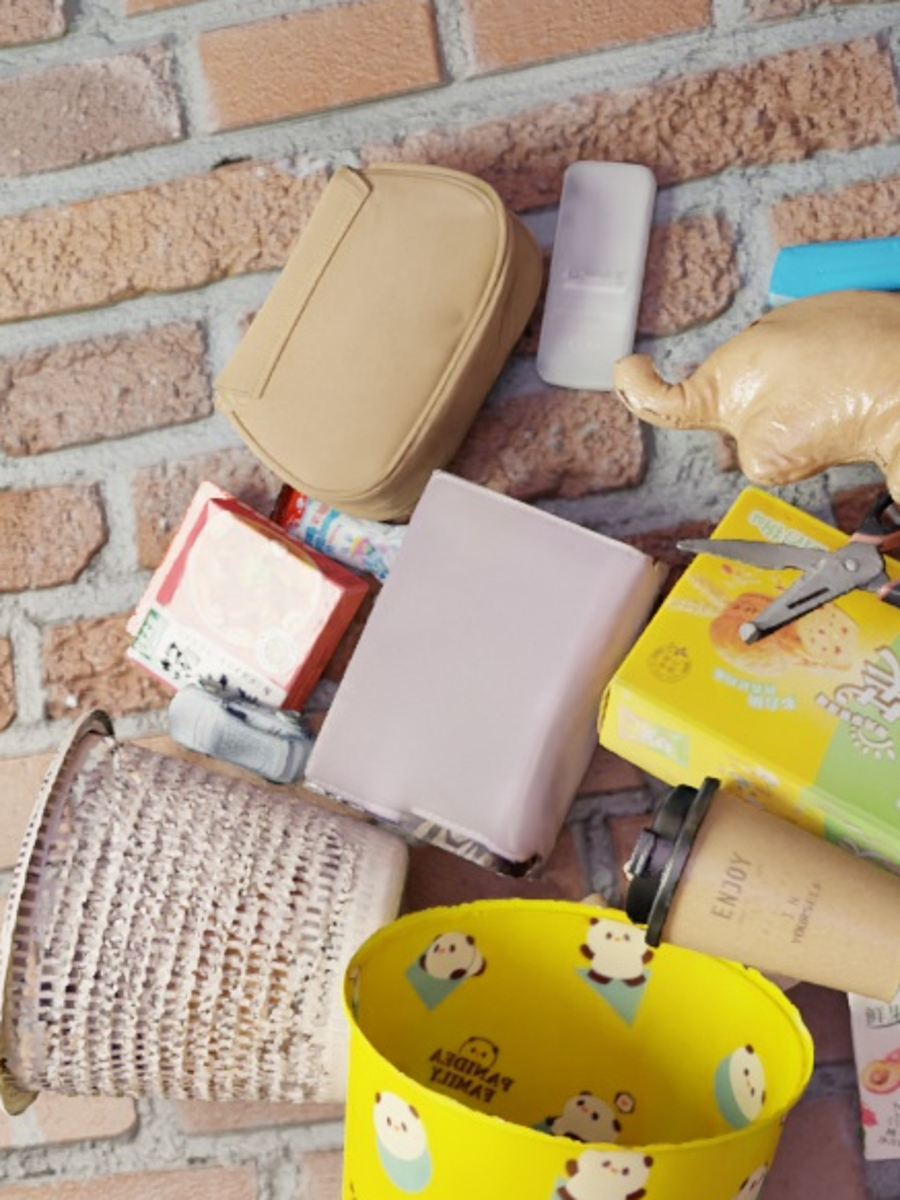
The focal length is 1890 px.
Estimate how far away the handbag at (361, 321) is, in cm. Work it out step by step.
Endpoints: (474, 175), (295, 490)
True span ≈ 21.2 cm
Apparent span = sqrt((474 - 295)^2 + (490 - 175)^2) = 362 px
Depth = focal length * true span / apparent span = 1890 * 21.2 / 362 = 110.7 cm
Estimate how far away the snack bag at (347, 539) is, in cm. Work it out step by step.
Endpoints: (272, 514), (396, 554)
True span ≈ 7.8 cm
Apparent span = sqrt((396 - 272)^2 + (554 - 514)^2) = 130 px
Depth = focal length * true span / apparent span = 1890 * 7.8 / 130 = 113.4 cm
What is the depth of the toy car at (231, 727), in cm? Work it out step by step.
Endpoints: (169, 702), (309, 757)
True span ≈ 8.6 cm
Apparent span = sqrt((309 - 169)^2 + (757 - 702)^2) = 150 px
Depth = focal length * true span / apparent span = 1890 * 8.6 / 150 = 108.4 cm
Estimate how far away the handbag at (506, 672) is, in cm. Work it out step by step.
Endpoints: (547, 512), (411, 837)
True span ≈ 19.9 cm
Apparent span = sqrt((547 - 411)^2 + (837 - 512)^2) = 352 px
Depth = focal length * true span / apparent span = 1890 * 19.9 / 352 = 106.8 cm
